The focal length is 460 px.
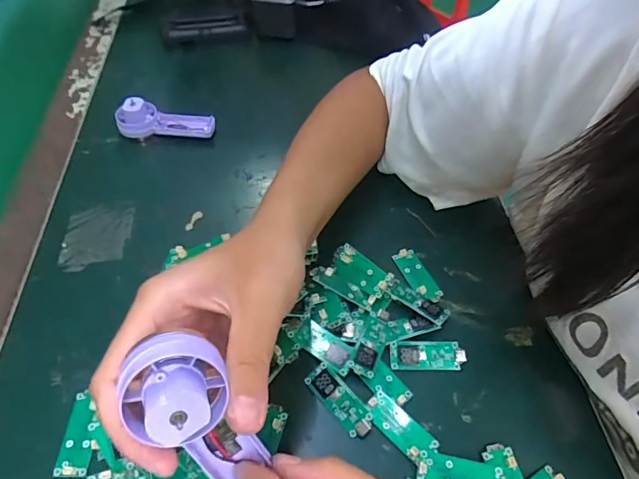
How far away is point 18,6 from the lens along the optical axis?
653 mm

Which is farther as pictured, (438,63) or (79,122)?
(79,122)

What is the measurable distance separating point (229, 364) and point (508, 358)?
0.222 metres

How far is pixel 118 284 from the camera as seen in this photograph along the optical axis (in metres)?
0.353

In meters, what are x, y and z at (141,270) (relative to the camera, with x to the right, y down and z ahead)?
(-0.141, 0.025, 0.361)

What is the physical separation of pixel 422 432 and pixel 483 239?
0.177 metres

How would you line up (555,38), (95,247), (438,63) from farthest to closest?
1. (95,247)
2. (438,63)
3. (555,38)

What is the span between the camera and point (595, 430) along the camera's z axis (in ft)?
0.989

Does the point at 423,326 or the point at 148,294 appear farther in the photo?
the point at 423,326

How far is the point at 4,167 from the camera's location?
27.97 inches

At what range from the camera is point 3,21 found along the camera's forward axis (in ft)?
2.163

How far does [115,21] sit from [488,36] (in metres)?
0.488

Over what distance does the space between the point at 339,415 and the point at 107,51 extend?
1.615 ft

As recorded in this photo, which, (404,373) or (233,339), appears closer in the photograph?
(233,339)

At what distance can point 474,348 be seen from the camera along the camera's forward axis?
0.327 metres

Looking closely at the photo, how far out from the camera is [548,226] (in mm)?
250

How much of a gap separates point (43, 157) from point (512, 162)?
0.404 m

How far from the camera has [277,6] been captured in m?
0.533

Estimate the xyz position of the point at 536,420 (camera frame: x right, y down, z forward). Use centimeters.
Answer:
(14.1, 11.8, 29.7)

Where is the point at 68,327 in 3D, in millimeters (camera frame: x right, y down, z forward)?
(-179, 63, 325)

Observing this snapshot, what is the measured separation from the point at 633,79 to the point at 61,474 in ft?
1.208

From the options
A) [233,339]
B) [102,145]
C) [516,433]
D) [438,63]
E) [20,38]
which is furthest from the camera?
[20,38]

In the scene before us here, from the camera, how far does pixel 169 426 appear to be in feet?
0.512
